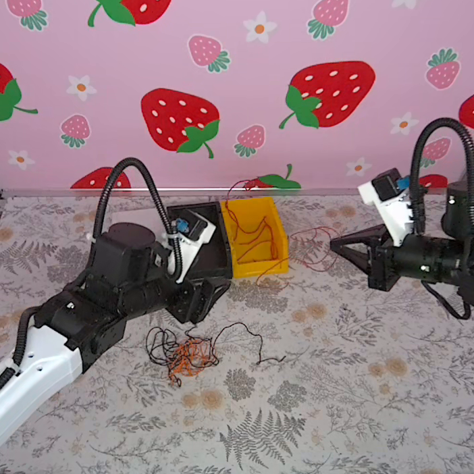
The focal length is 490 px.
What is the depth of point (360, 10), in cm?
92.9
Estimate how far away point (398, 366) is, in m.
0.943
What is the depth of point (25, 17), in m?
0.940
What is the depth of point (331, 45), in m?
0.983
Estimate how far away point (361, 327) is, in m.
0.997
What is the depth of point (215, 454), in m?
0.842
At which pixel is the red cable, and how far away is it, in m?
(248, 232), 1.144 m
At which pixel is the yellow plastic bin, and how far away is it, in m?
(258, 242), 1.102 m
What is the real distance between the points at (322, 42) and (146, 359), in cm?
71.3
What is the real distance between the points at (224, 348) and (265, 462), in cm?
22.0
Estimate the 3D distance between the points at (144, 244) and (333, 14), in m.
0.646
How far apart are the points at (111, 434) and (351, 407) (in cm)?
43.3
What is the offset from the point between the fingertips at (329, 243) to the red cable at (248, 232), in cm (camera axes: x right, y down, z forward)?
-7.9, -2.2, 43.0
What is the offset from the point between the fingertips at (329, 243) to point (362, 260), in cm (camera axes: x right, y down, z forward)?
3.8, 2.3, -2.8
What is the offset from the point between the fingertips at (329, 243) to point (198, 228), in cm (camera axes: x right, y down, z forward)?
-19.0, -2.0, -7.6
